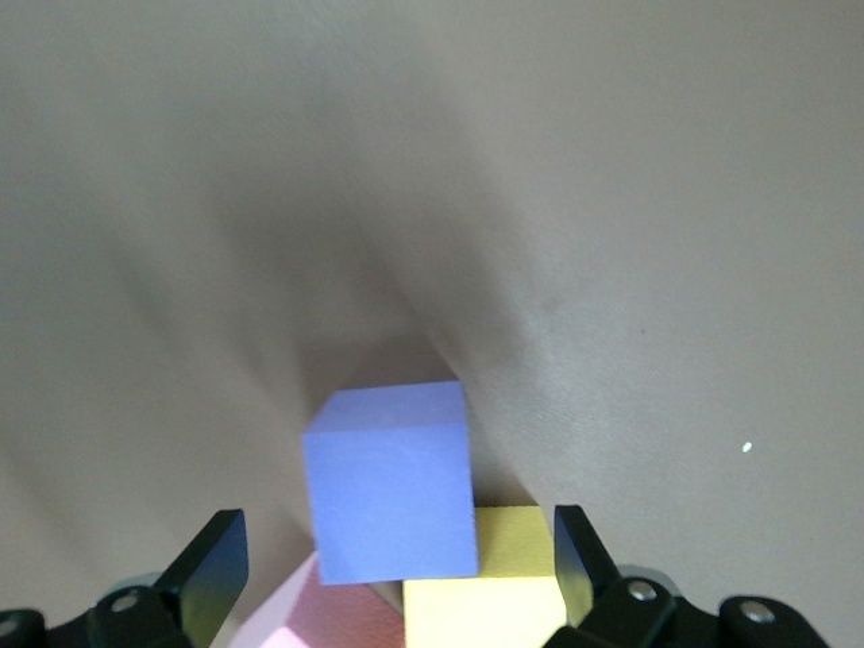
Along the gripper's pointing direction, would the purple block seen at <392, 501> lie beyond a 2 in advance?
no

